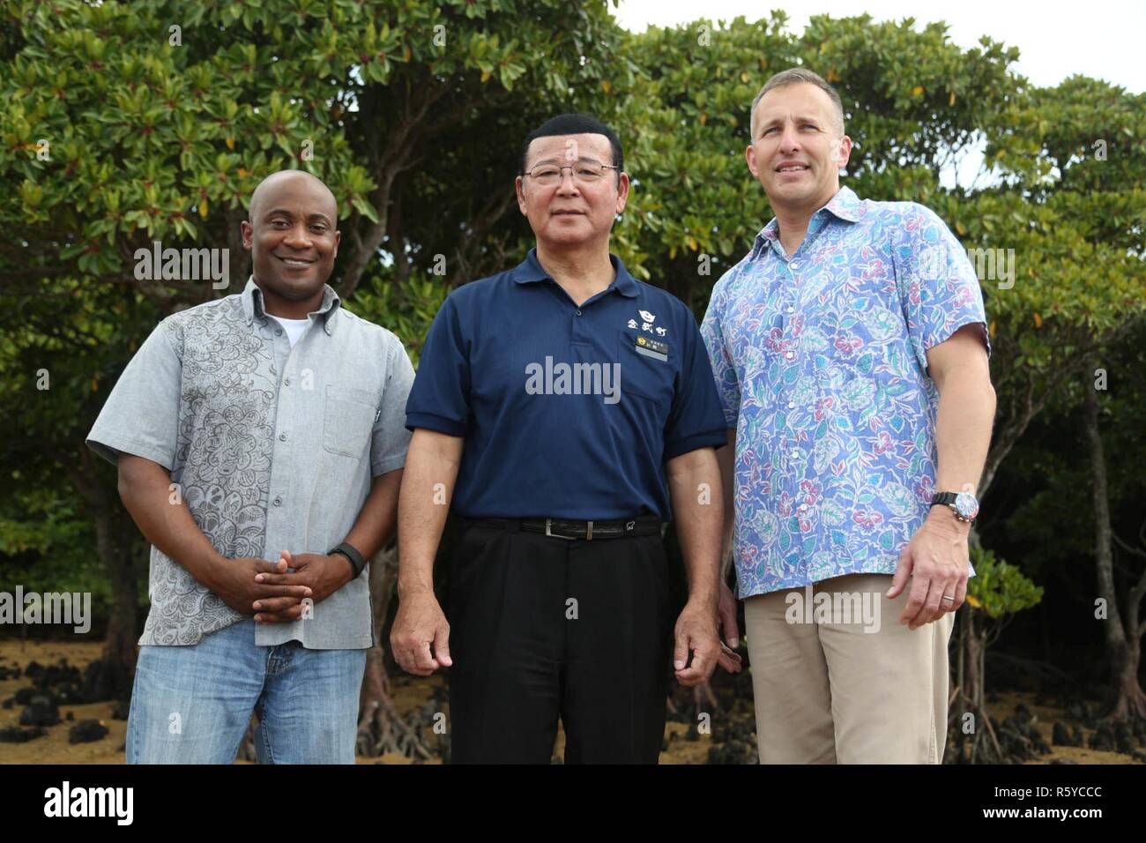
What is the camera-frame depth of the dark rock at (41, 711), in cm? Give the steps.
Edges: (19, 715), (59, 715)
Real span parallel to the image plane ~ 34.5 cm
Apparent span = 59 - 19 = 40 px
Focal length ~ 1100 px
Depth = focal length * real span / apparent span = 1100 * 34.5 / 40 = 948.8 cm
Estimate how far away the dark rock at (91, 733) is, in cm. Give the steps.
Edges: (68, 733), (109, 729)
Real span parallel to the image plane ~ 32.7 cm
Apparent span = sqrt((109 - 68)**2 + (733 - 729)**2) = 41 px
Depth = focal length * real span / apparent span = 1100 * 32.7 / 41 = 877.3 cm
